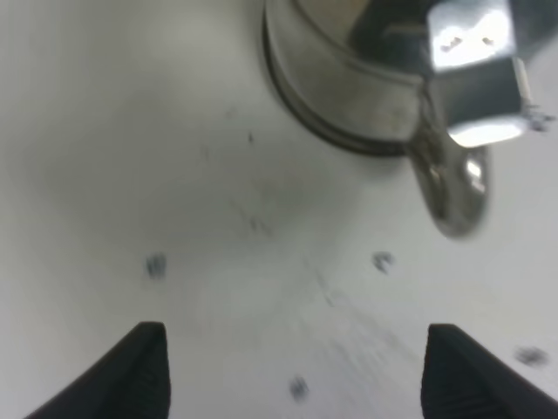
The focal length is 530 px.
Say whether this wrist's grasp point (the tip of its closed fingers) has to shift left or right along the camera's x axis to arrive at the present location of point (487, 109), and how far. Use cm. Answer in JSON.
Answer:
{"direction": "right", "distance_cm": 4.2}

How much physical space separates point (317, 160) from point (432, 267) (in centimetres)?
6.0

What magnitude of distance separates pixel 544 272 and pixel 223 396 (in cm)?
13.3

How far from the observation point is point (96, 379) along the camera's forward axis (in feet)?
0.307

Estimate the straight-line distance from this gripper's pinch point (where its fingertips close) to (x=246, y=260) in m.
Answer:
0.093

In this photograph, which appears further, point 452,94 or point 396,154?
point 396,154

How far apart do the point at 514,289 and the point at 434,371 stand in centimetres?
11.2

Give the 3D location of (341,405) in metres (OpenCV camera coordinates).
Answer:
(0.023, 0.076, 0.210)

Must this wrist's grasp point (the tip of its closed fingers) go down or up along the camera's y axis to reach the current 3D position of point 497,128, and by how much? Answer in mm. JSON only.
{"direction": "up", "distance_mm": 49}

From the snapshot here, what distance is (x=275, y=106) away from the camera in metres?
0.211

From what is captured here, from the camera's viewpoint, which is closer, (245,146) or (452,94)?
(452,94)

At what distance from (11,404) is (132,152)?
0.119 metres

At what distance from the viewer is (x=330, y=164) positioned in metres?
0.208

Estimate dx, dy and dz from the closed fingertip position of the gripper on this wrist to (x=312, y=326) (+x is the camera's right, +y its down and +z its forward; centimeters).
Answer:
(0.8, 1.5, 8.6)

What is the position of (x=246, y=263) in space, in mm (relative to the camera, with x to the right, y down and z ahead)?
(-15, 20, 214)

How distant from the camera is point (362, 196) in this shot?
0.207 m

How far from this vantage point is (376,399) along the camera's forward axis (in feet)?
0.682

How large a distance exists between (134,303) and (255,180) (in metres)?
0.071

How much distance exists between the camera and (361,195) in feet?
0.678

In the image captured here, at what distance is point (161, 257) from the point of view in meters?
0.218

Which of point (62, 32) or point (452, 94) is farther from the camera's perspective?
point (62, 32)

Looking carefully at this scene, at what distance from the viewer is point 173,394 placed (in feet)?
0.352

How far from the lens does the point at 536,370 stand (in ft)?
0.658

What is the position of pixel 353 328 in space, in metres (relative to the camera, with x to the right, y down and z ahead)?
(0.027, 0.045, 0.208)
